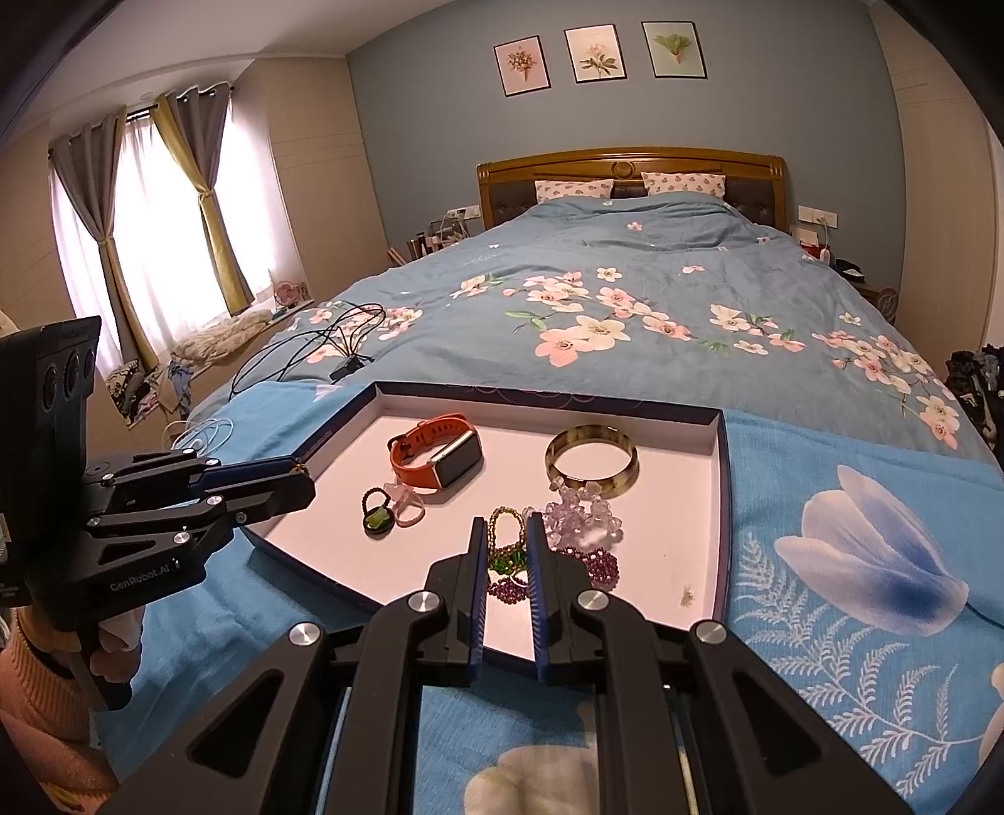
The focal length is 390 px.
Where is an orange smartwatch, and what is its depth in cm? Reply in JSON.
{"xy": [462, 454], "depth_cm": 26.1}
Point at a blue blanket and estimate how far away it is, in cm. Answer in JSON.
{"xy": [706, 273], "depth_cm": 87.7}
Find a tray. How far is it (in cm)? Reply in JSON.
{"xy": [674, 547], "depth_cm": 19.1}
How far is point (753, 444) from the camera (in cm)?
23.2
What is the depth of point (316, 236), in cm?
210.7
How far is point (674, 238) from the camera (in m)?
1.24
